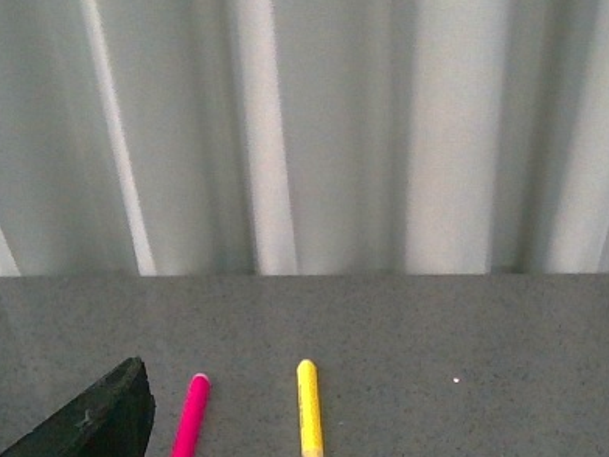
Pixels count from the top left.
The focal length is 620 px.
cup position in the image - Can't see any cup.
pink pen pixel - column 185, row 445
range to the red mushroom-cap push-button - Not in view.
